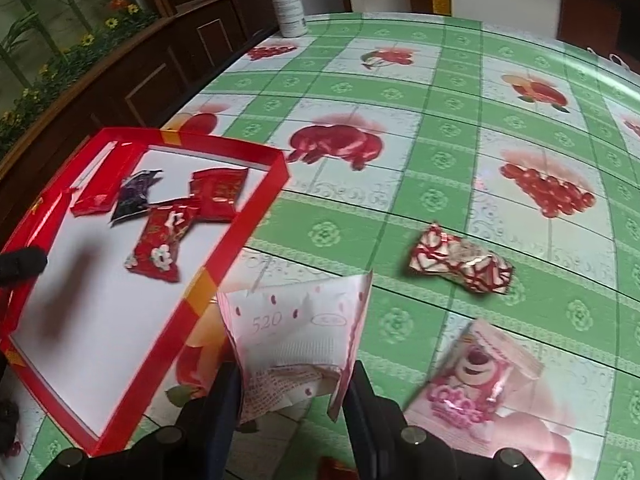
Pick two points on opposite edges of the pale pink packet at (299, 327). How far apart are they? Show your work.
Real size ≈ 4.0 cm
Opposite edges: (294, 284), (309, 398)
Size in the image = √((309 − 294)² + (398 − 284)²) = 115 px
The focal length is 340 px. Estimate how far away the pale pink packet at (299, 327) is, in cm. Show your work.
Distance from the camera = focal length × real size / size in the image = 340 × 4.0 / 115 = 11.8 cm
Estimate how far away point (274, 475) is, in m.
0.17
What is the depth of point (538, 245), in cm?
19.2
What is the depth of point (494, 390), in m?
0.14
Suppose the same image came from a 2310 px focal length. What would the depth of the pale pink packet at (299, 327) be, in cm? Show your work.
Distance from the camera = focal length × real size / size in the image = 2310 × 4.0 / 115 = 80.3 cm
